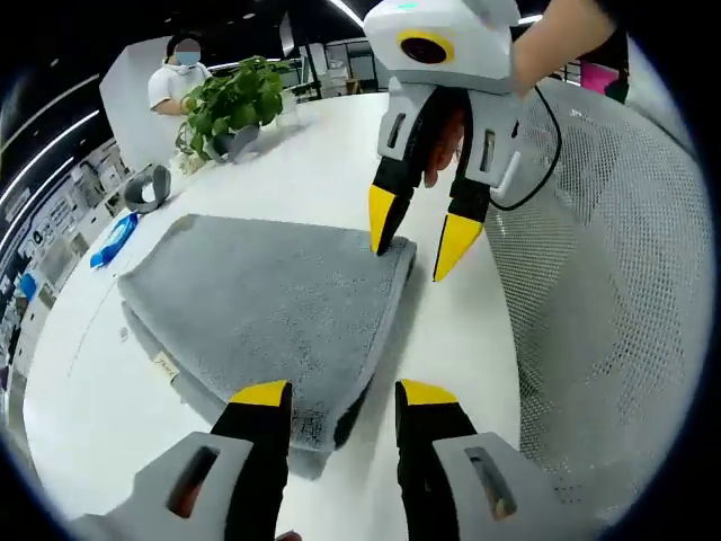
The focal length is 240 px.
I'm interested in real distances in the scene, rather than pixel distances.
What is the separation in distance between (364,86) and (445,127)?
7.60m

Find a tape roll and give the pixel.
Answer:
[147, 186]

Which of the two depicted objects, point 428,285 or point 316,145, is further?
point 316,145

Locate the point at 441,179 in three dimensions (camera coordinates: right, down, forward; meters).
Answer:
(0.123, -0.132, 0.301)

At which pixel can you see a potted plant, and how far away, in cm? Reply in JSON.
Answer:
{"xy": [237, 102], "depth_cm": 46.1}

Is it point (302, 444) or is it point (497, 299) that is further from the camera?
point (497, 299)

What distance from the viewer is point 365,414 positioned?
12.3 cm

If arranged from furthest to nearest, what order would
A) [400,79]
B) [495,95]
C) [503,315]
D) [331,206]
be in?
[331,206] > [503,315] > [400,79] > [495,95]

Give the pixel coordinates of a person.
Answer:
[180, 73]

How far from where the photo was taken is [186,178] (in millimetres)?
567

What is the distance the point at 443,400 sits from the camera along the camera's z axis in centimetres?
8.6

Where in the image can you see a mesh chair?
(607, 282)

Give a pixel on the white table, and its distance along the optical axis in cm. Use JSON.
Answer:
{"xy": [316, 168], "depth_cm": 38.0}

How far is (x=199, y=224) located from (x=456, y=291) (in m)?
0.30

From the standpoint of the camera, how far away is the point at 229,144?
1.803 ft

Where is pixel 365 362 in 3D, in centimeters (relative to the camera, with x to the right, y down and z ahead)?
(0.7, 5.0, 13.1)

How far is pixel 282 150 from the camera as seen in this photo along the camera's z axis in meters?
0.51

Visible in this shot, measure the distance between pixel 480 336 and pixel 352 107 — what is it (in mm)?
1044

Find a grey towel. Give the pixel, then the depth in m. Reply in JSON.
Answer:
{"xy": [269, 300], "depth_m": 0.170}

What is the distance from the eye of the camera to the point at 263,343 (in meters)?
0.15

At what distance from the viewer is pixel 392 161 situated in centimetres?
14.9

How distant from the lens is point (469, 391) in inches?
4.83

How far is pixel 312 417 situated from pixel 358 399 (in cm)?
2.8
